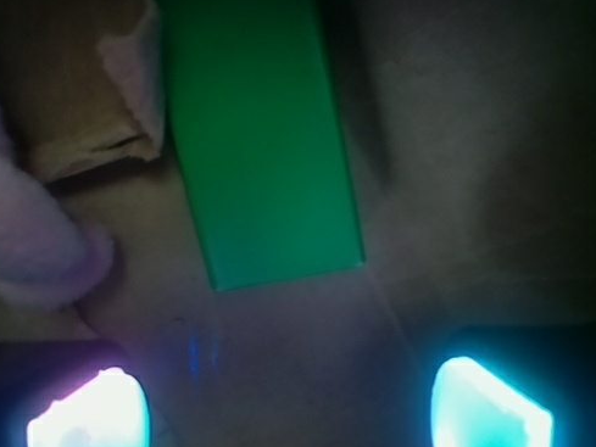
What's the 3D distance the green block @ <256, 109> to the spot at pixel <408, 149>? 3.6 cm
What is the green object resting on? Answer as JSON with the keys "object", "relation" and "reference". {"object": "green object", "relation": "on", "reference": "dim greyish-brown surface"}
Depth reading at the green block @ <256, 109>? 7.4 cm
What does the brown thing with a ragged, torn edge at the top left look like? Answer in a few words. A piece of torn cardboard
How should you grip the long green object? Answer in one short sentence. Close your fingers on its two long, straight sides, keeping clear of the things on its left.
